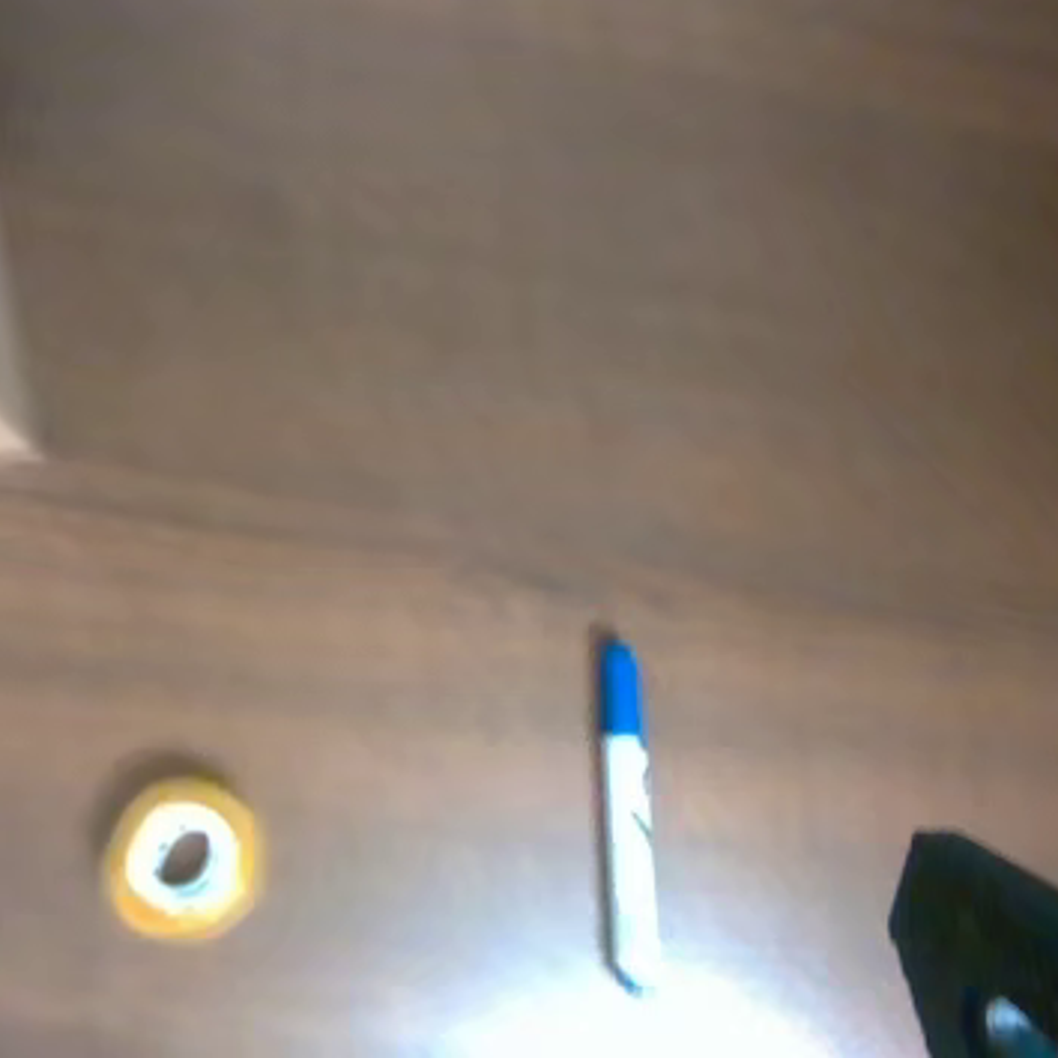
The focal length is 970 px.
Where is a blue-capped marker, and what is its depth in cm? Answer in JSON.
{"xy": [620, 703], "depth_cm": 41.2}
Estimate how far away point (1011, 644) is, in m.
0.47
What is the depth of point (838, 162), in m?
0.50
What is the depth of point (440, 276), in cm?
44.1
